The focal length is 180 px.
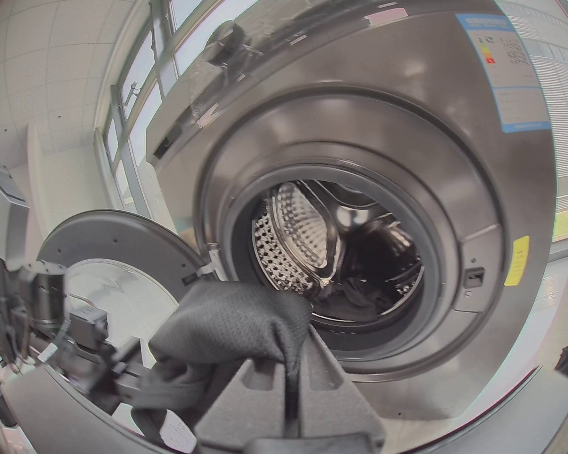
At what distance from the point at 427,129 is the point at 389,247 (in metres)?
0.403

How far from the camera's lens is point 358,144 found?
0.147m

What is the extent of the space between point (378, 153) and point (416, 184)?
4.4 centimetres

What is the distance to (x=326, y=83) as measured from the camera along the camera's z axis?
0.427 feet

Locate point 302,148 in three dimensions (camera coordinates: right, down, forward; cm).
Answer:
(1.9, -8.1, 17.4)

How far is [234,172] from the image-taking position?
0.231 metres

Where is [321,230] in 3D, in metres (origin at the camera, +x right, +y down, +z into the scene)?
(0.109, 0.011, 0.517)

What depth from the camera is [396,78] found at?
101 millimetres

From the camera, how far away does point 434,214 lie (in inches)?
5.20

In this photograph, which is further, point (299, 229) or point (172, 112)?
point (299, 229)

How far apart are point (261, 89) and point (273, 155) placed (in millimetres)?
73

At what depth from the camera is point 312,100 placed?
14.5 centimetres

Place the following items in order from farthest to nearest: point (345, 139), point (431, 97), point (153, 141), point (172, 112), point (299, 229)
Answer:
point (299, 229)
point (153, 141)
point (172, 112)
point (345, 139)
point (431, 97)

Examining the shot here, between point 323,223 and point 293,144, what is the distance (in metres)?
0.347

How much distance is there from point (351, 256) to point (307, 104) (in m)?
0.440

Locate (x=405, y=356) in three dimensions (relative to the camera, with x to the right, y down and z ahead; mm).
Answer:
(179, 194, 198)

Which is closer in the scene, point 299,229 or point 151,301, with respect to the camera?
point 151,301

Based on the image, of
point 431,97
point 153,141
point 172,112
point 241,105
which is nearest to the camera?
point 431,97

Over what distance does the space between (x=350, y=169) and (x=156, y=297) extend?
35.1 cm

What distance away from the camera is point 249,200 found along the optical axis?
0.232 meters

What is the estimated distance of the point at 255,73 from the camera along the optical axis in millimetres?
152

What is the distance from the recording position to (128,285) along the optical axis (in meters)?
0.236
